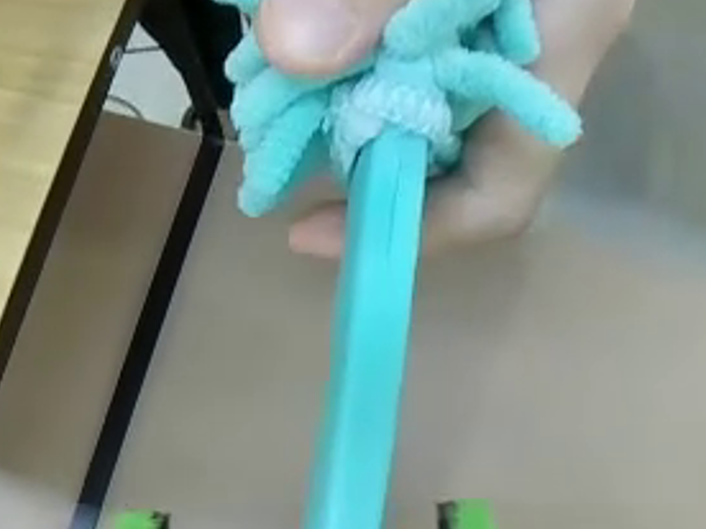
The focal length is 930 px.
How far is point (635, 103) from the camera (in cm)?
129.8
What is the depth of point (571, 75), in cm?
16.7
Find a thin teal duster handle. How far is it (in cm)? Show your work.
Position in the image: (392, 167)
Opposite edges: (311, 488), (385, 499)
Size in the image = sqrt((385 - 311)^2 + (499 - 488)^2) = 75 px
Actual size ≈ 1.2 cm
Depth = focal length * actual size / size in the image = 930 * 1.2 / 75 = 14.9 cm
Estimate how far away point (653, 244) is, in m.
1.25
